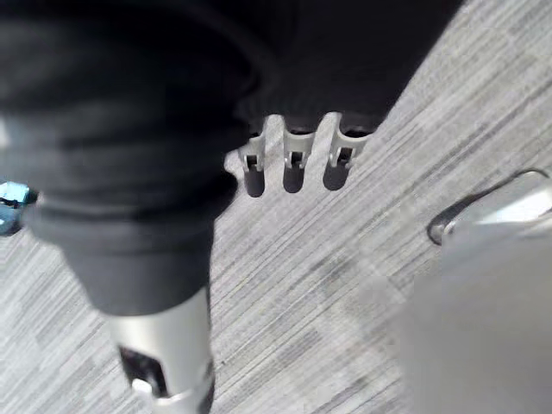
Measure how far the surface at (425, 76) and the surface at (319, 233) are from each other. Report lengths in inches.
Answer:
14.0
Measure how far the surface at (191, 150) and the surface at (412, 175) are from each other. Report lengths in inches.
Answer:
20.4
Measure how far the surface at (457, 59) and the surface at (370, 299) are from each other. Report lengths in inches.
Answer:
18.4
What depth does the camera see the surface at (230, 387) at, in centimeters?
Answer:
57.4
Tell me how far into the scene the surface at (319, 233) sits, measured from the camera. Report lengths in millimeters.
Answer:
529
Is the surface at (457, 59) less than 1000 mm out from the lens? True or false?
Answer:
true
